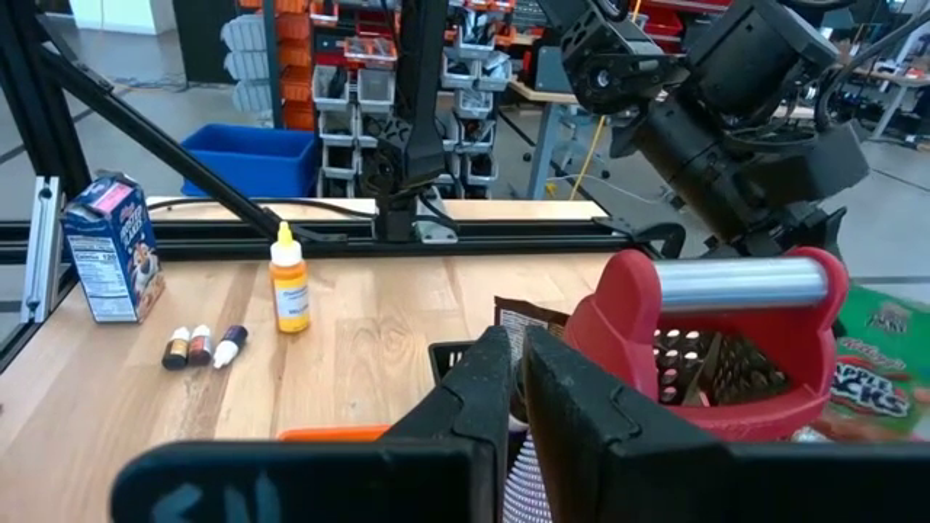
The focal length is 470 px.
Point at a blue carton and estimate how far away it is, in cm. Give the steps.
Position in the image: (105, 220)
Edge pixels: (94, 181), (133, 321)
Size in pixels = sqrt((133 - 94)**2 + (321 - 181)**2) = 145 px
Actual size ~ 13.7 cm
Depth = focal length * actual size / size in pixels = 470 * 13.7 / 145 = 44.4 cm
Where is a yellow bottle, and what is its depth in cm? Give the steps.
Position in the image: (288, 266)
Edge pixels: (281, 223), (297, 332)
Size in pixels = sqrt((297 - 281)**2 + (332 - 223)**2) = 110 px
Actual size ~ 11.3 cm
Depth = focal length * actual size / size in pixels = 470 * 11.3 / 110 = 48.3 cm
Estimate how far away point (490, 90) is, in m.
2.098
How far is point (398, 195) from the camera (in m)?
0.601
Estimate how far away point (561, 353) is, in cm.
8.9
